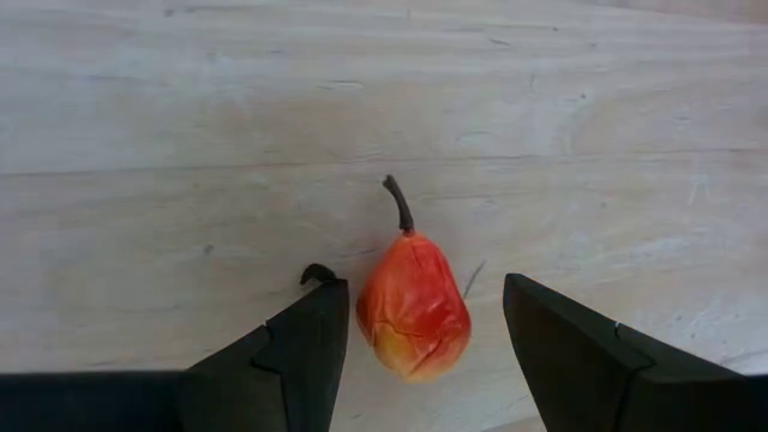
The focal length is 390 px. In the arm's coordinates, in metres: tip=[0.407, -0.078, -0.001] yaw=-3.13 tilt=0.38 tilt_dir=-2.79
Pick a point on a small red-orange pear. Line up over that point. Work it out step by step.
Small red-orange pear: pixel (414, 305)
Where the gripper would land: (422, 287)
Error right in the image ~ -0.009 m
Error up in the image ~ 0.002 m
Image right, in the arm's axes = (cos(yaw), sin(yaw)) = (cos(-3.13), sin(-3.13)) = (-1.000, -0.012)
Image up, in the arm's axes = (-sin(yaw), cos(yaw)) = (0.012, -1.000)
Move = error right * image right + error up * image up = -0.009 * (-1.000, -0.012) + 0.002 * (0.012, -1.000) = (0.009, -0.002) m
Goal = tip + move = (0.407, -0.078) + (0.009, -0.002) = (0.416, -0.080) m
Distance to move = sqrt(0.009**2 + (-0.002)**2) = 0.009 m
Lined up before moving (within 0.02 m)? 0.009 < 0.02, so yes
